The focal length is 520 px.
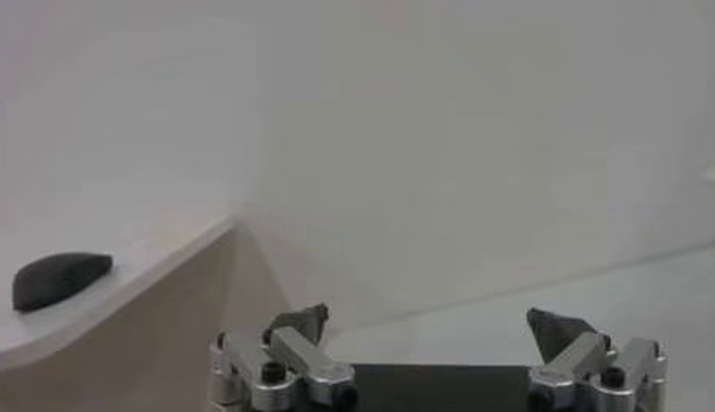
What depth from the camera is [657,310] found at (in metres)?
0.526

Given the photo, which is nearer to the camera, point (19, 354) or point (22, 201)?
point (19, 354)

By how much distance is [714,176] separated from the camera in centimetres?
32.7

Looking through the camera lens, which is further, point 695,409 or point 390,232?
point 390,232

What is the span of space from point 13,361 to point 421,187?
0.443 m

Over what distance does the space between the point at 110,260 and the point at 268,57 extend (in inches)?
11.63

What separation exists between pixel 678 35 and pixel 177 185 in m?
0.657

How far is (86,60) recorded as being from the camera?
27.00 inches

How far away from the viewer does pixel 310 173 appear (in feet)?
2.236

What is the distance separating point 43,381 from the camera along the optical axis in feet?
2.843

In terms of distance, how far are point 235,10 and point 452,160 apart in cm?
32.3

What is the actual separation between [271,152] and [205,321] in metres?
0.279

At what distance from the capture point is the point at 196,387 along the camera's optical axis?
81.9 centimetres

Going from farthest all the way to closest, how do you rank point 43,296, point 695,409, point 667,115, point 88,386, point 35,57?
point 88,386
point 35,57
point 667,115
point 43,296
point 695,409

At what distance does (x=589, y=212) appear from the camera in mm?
632

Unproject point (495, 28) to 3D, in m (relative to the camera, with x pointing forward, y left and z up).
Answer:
(0.587, -0.163, 0.208)

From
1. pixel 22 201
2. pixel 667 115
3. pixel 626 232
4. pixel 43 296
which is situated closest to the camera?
pixel 43 296

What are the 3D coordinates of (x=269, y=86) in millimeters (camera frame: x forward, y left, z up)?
(656, 108, 149)

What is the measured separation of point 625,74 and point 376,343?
0.453 m

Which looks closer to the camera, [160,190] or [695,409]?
[695,409]

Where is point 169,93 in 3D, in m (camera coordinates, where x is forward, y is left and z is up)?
(0.681, 0.239, 0.145)

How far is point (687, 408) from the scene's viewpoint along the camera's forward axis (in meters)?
0.393

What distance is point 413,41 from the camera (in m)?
0.608
